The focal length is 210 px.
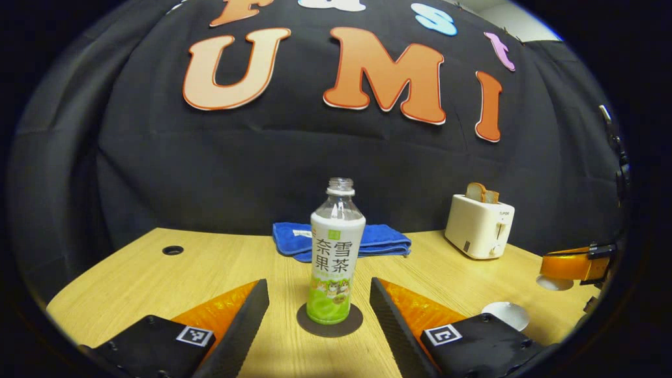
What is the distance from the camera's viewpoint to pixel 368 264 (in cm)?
36.2

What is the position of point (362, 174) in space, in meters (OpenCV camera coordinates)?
(0.064, -0.040, 0.492)

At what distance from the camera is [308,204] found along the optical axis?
49.2 cm

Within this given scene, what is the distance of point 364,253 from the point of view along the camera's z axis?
400 mm

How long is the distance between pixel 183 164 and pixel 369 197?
1.507 feet

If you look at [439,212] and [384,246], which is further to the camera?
[439,212]

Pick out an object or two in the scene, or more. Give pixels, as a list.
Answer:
- dark round coaster (349, 326)
- table (160, 270)

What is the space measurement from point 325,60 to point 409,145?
0.316 meters

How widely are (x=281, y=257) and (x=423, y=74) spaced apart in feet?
2.050

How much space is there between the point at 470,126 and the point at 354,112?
39.4 centimetres

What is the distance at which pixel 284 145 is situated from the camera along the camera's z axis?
0.447 meters

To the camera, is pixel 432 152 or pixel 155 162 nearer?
pixel 155 162

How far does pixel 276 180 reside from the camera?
46.1cm

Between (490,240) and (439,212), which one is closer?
(490,240)

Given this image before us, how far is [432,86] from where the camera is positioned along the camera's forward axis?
18.61 inches

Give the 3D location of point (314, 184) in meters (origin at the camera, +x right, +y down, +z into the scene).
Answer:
(-0.050, -0.013, 0.483)

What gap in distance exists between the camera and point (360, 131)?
46.5 cm

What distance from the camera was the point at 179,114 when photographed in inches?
13.96
